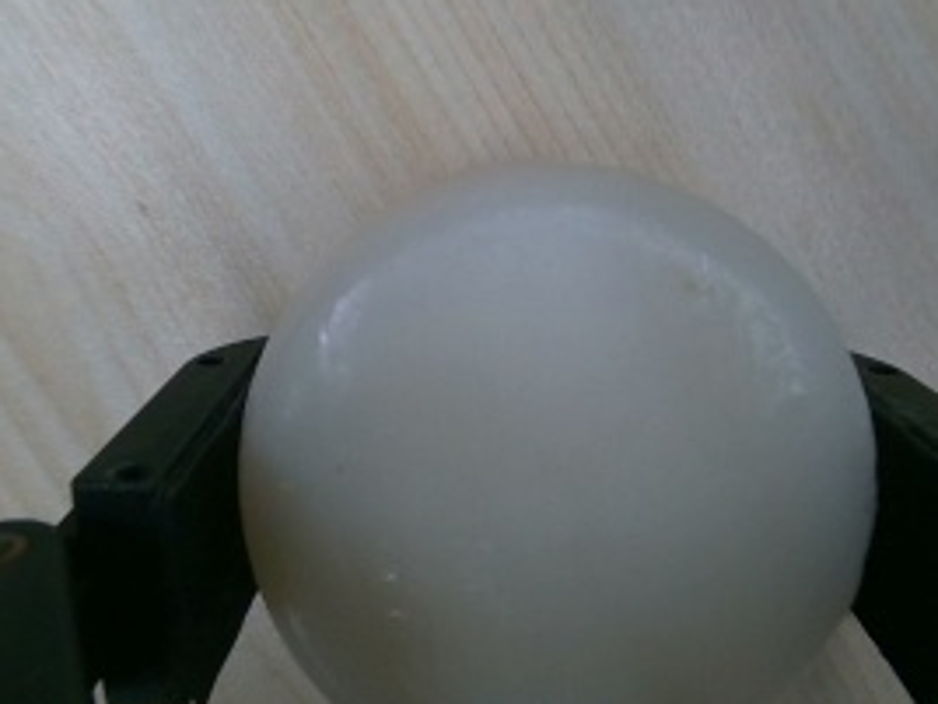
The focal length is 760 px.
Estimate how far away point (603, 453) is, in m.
0.068
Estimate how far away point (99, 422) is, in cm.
11.2
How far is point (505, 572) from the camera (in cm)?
7.0
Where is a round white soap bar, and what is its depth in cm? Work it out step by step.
Pixel: (558, 450)
Edges: (243, 458), (873, 458)
Span in the image = 873 − 243 = 630 px
True span ≈ 6.1 cm
Distance from the camera = focal length × true span / span in the image = 760 × 6.1 / 630 = 7.4 cm
